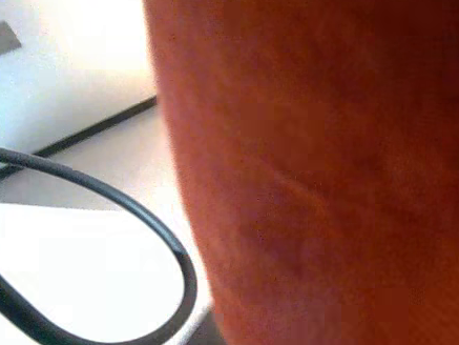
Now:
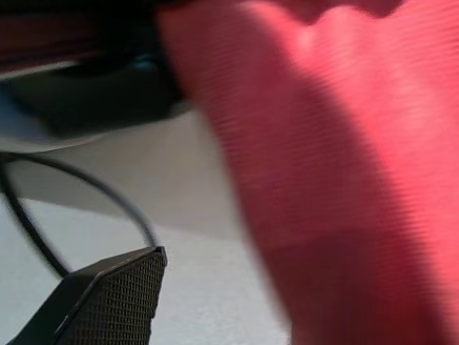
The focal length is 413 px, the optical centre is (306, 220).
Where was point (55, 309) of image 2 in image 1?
on the gripper
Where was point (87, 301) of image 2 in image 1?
on the gripper
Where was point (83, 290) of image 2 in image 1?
on the gripper
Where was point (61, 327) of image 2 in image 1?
on the gripper
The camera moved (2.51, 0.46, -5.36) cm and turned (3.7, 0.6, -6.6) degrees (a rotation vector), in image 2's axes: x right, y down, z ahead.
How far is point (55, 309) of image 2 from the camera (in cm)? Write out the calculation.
In image 1: it moves with the camera, so can't triangulate
Depth ≈ 7.2 cm
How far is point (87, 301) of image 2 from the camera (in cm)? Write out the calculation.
In image 1: it moves with the camera, so can't triangulate
Depth ≈ 7.5 cm
